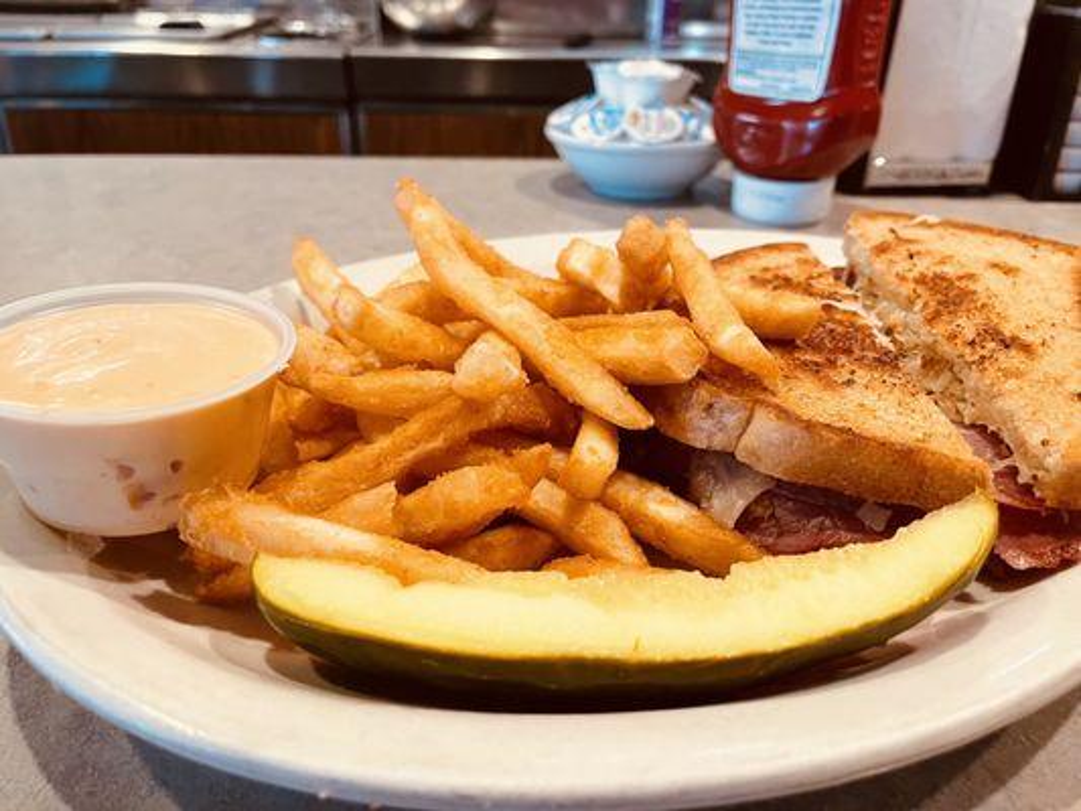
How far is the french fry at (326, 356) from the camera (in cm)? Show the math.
Endpoints: (286, 369), (367, 369)
Real span ≈ 2.4 cm
Span in the image = 367 - 286 = 81 px
Focal length ≈ 860 px
Depth = focal length × real span / span in the image = 860 × 2.4 / 81 = 25.5 cm
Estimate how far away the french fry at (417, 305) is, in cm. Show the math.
Endpoints: (388, 286), (467, 318)
Real span ≈ 2.6 cm
Span in the image = √((467 - 388)² + (318 - 286)²) = 85 px
Depth = focal length × real span / span in the image = 860 × 2.6 / 85 = 26.3 cm
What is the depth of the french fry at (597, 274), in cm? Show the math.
Endpoints: (559, 252), (639, 303)
Real span ≈ 2.9 cm
Span in the image = √((639 - 559)² + (303 - 252)²) = 95 px
Depth = focal length × real span / span in the image = 860 × 2.9 / 95 = 26.3 cm
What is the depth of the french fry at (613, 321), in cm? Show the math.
Endpoints: (563, 325), (679, 315)
Real span ≈ 3.4 cm
Span in the image = √((679 - 563)² + (325 - 315)²) = 116 px
Depth = focal length × real span / span in the image = 860 × 3.4 / 116 = 25.2 cm
